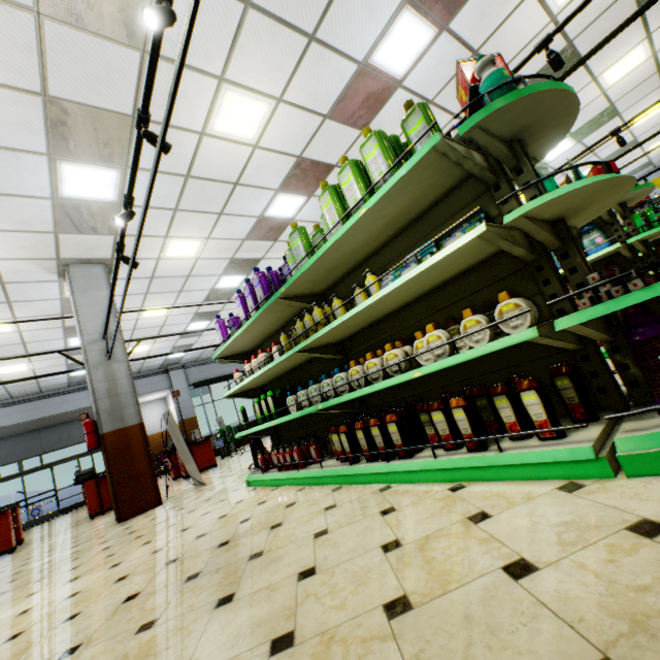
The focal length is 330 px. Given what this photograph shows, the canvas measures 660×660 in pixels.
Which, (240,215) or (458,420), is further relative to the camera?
(240,215)

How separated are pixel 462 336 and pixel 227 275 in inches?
337

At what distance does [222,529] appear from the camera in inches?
117

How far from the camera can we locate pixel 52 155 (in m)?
4.41

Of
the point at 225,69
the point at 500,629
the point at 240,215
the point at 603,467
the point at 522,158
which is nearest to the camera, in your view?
the point at 500,629

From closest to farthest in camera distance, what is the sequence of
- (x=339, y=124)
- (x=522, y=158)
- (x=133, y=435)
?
(x=522, y=158) → (x=339, y=124) → (x=133, y=435)

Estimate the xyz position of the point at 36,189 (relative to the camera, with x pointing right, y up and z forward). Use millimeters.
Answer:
(-4268, 2048, 4801)

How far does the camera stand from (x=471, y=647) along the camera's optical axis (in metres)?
0.90

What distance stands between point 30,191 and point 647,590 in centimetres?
705

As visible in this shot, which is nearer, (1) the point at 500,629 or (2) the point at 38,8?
(1) the point at 500,629

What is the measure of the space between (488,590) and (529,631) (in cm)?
21

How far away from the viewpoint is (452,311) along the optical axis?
259cm

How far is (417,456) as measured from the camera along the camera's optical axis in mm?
2434

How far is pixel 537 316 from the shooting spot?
200 centimetres

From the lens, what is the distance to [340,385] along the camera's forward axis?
2842mm

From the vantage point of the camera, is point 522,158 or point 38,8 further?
point 38,8

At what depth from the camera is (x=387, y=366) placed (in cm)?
242

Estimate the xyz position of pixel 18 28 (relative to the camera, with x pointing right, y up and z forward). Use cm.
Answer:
(-297, 287, 314)

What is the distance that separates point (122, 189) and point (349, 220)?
4767 millimetres

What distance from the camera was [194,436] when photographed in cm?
1612

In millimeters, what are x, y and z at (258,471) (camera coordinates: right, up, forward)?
(-1008, -1994, 4641)

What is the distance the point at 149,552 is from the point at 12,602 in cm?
134

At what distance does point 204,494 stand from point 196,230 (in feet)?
16.8
